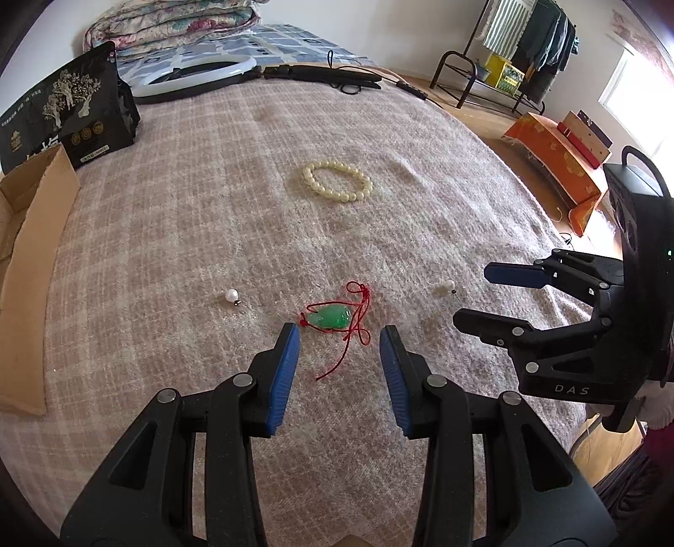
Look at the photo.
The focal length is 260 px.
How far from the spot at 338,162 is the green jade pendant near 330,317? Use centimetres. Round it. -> Estimated: 16 cm.
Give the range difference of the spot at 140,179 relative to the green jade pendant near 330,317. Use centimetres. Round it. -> Around 3 cm, I think.
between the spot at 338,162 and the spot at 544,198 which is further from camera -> The spot at 544,198 sits farther back.
